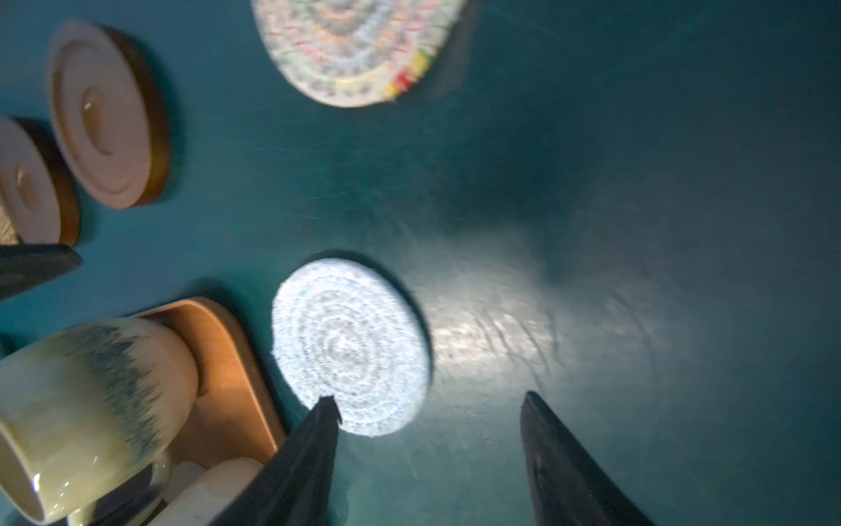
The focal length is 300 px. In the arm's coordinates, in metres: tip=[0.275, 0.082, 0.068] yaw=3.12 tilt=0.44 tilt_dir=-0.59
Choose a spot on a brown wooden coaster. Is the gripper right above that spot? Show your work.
Brown wooden coaster: pixel (106, 104)
Going straight down, the gripper lands at: (461, 324)
Offset right in the image ≈ -0.234 m
Offset up in the image ≈ 0.106 m
Image right, in the arm's axes = (cos(yaw), sin(yaw)) = (cos(3.12), sin(3.12)) = (-1.000, 0.022)
Image up, in the arm's axes = (-sin(yaw), cos(yaw)) = (-0.022, -1.000)
Move = offset right × image right + offset up × image up = -0.234 × (-1.000, 0.022) + 0.106 × (-0.022, -1.000) = (0.232, -0.111) m
Goal = tip + move = (0.275, 0.082) + (0.232, -0.111) = (0.507, -0.029) m
Distance to move = √(0.232² + (-0.111)²) = 0.257 m
Lined up (within 0.02 m)? 0.257 ≥ 0.02, so no
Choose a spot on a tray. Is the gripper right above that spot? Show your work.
Tray: pixel (232, 428)
Going straight down, the gripper lands at: (461, 324)
Offset right in the image ≈ -0.183 m
Offset up in the image ≈ -0.121 m
Image right, in the arm's axes = (cos(yaw), sin(yaw)) = (cos(3.12), sin(3.12)) = (-1.000, 0.022)
Image up, in the arm's axes = (-sin(yaw), cos(yaw)) = (-0.022, -1.000)
Move = offset right × image right + offset up × image up = -0.183 × (-1.000, 0.022) + (-0.121) × (-0.022, -1.000) = (0.186, 0.117) m
Goal = tip + move = (0.275, 0.082) + (0.186, 0.117) = (0.461, 0.199) m
Distance to move = √(0.186² + 0.117²) = 0.220 m
Lined up (within 0.02 m)? 0.220 ≥ 0.02, so no
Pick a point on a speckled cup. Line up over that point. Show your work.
Speckled cup: pixel (97, 389)
Going straight down, the gripper lands at: (461, 324)
Offset right in the image ≈ -0.197 m
Offset up in the image ≈ -0.047 m
Image right, in the arm's axes = (cos(yaw), sin(yaw)) = (cos(3.12), sin(3.12)) = (-1.000, 0.022)
Image up, in the arm's axes = (-sin(yaw), cos(yaw)) = (-0.022, -1.000)
Move = offset right × image right + offset up × image up = -0.197 × (-1.000, 0.022) + (-0.047) × (-0.022, -1.000) = (0.198, 0.043) m
Goal = tip + move = (0.275, 0.082) + (0.198, 0.043) = (0.473, 0.125) m
Distance to move = √(0.198² + 0.043²) = 0.203 m
Lined up already (within 0.02 m)? 0.203 ≥ 0.02, so no
